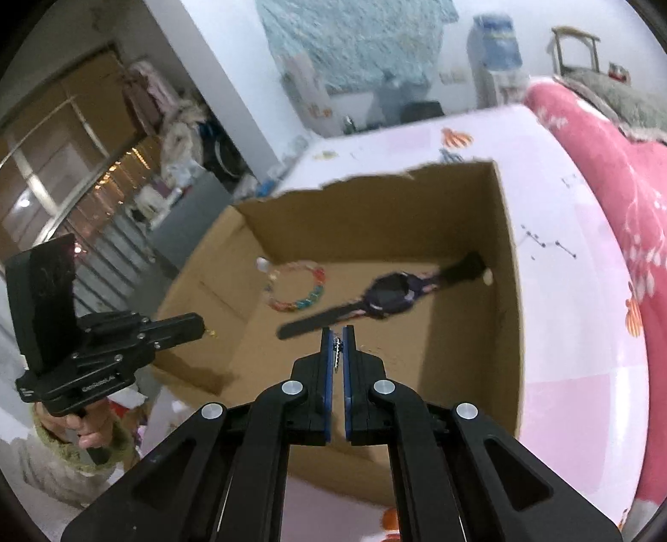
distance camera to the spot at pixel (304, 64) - 136.3 centimetres
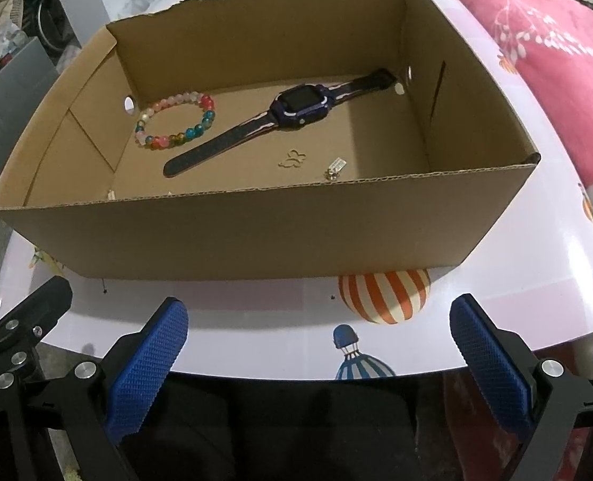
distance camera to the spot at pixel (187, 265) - 19.1 centimetres
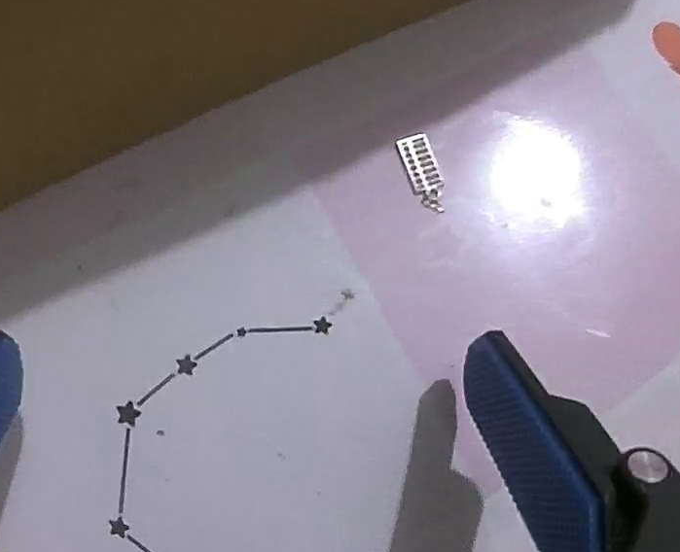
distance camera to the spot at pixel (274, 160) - 14.5 centimetres
